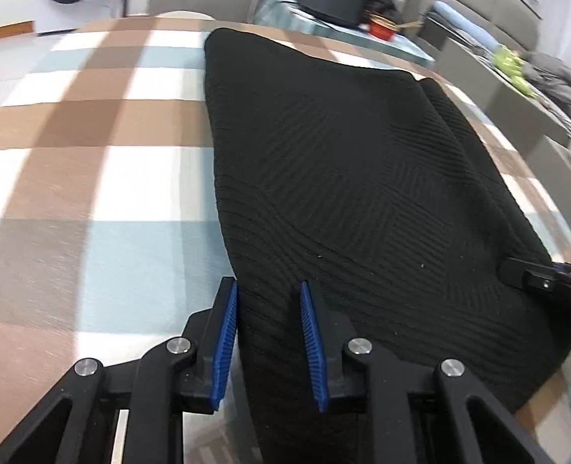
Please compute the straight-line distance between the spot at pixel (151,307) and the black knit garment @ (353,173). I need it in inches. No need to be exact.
approx 6 in
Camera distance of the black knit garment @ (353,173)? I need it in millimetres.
Around 201 mm.
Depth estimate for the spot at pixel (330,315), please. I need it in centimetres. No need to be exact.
The depth is 10 cm.
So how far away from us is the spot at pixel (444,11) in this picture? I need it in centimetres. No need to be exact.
Estimated at 192 cm.
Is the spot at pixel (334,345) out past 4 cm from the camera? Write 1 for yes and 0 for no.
1
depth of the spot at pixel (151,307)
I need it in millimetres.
That's 145 mm.
